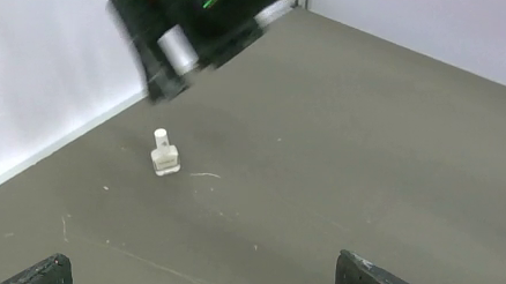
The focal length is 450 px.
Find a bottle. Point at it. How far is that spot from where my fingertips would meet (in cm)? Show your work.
Where the fingertips would meet: pixel (201, 263), depth ≈ 14.9 cm
Bottle: pixel (164, 154), depth ≈ 61.3 cm
Ahead = object depth - fingertip depth = 61.3 - 14.9 = 46.4 cm
Right of the fingertips ≈ -4.7 cm
Down from the fingertips ≈ -8.8 cm
Straight-line distance = √(ahead² + right² + down²) = √(46.4² + (-4.7)² + (-8.8)²) = 47.5 cm
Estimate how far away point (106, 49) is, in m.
0.674
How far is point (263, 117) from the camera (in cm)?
67.5
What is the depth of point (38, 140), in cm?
67.2
